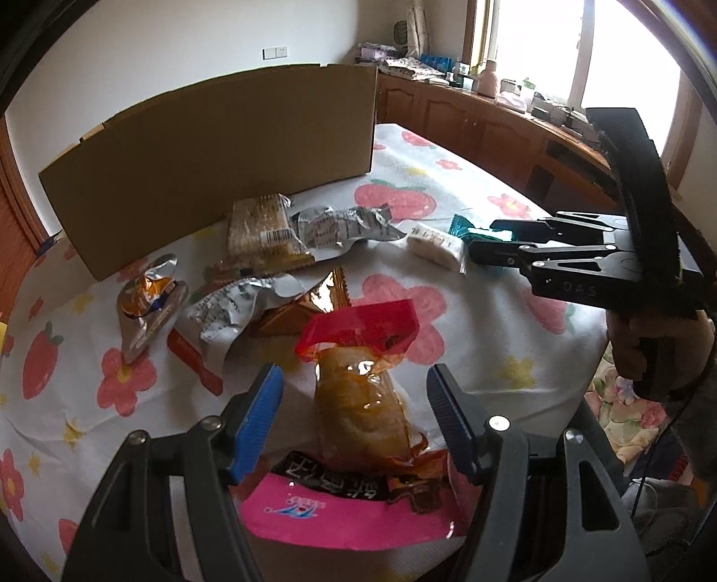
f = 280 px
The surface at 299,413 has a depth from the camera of 123mm.
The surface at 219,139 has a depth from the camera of 167mm.
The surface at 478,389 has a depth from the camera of 133mm.
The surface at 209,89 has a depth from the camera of 131mm.
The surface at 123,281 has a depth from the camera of 172mm.
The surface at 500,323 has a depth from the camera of 161mm.
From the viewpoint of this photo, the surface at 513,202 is 271mm away.
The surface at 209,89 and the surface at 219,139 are 44mm apart.
